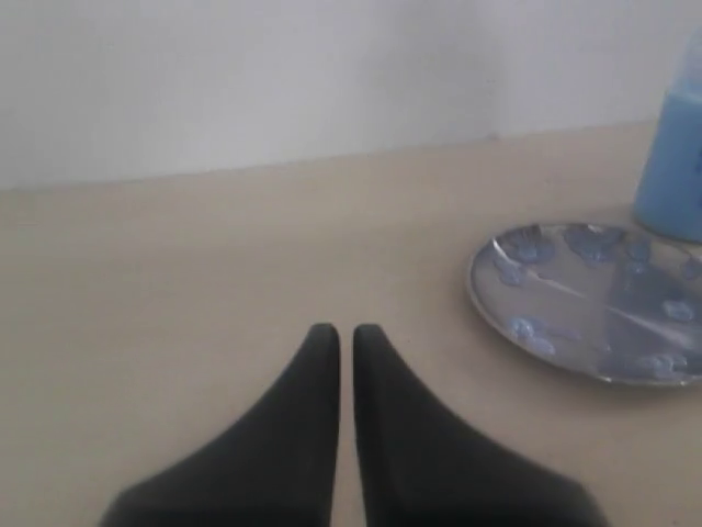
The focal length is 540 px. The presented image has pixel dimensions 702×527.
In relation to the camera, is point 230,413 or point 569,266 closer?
point 230,413

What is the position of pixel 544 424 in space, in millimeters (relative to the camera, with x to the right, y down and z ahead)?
(117, 111, 325)

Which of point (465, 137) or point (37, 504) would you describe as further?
point (465, 137)

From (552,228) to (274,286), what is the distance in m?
0.258

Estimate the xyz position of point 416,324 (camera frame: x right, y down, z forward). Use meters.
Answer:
(0.051, 0.065, 0.408)

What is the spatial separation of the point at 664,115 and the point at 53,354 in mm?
519

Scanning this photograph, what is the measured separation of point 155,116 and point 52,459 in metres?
0.421

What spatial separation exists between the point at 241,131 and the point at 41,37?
8.86 inches

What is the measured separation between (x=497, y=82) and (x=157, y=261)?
0.473m

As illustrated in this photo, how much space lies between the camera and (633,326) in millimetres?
391

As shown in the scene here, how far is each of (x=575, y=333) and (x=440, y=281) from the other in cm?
11.2

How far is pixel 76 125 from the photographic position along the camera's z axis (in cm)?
62.2

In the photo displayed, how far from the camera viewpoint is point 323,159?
2.298 ft

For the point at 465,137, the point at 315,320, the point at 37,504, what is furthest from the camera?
the point at 465,137

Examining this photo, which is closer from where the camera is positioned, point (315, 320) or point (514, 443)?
point (514, 443)

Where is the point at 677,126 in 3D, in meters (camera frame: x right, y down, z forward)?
(0.268, -0.092, 0.445)

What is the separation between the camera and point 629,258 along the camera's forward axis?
1.510 ft

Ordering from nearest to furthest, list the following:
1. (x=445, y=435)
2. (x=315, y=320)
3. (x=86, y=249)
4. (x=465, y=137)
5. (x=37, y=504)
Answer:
1. (x=445, y=435)
2. (x=37, y=504)
3. (x=315, y=320)
4. (x=86, y=249)
5. (x=465, y=137)

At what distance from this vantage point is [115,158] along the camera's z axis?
0.655 meters

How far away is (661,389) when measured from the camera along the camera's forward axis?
0.346m

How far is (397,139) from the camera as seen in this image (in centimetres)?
71.5

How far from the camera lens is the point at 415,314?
16.49 inches

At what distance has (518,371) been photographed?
36.3 centimetres
